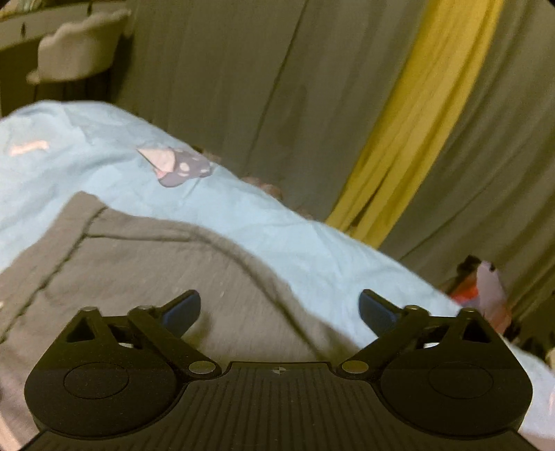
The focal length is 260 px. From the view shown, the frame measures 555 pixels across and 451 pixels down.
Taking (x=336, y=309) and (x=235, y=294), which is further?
(x=336, y=309)

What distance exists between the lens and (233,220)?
0.29 meters

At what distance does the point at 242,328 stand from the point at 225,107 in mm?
1018

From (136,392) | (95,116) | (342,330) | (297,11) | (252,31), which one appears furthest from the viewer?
(252,31)

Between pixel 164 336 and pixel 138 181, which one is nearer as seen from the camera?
pixel 164 336

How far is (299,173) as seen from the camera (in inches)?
40.49

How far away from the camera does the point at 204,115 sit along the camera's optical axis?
105.0 cm

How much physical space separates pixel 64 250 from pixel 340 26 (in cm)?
93.6

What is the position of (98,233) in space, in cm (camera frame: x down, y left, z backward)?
(0.2, 16.2, -19.2)

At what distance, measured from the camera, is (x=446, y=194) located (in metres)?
0.85

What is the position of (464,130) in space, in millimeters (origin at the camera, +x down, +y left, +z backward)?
(-351, -650, -692)

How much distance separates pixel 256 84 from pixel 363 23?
18.47 inches

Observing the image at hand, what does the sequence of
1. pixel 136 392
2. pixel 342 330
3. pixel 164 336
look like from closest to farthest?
pixel 136 392 → pixel 164 336 → pixel 342 330

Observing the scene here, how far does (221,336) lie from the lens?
0.582ft

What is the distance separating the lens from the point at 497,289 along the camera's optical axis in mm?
794

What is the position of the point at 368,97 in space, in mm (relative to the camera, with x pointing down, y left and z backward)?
(-450, -300, -756)

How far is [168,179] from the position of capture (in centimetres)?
29.0

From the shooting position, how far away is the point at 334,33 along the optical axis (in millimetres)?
673

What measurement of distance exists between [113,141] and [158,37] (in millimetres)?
1031

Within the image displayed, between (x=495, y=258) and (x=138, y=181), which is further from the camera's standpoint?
(x=495, y=258)

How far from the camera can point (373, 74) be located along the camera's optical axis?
70.5 cm

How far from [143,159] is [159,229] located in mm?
134

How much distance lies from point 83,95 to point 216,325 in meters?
1.72
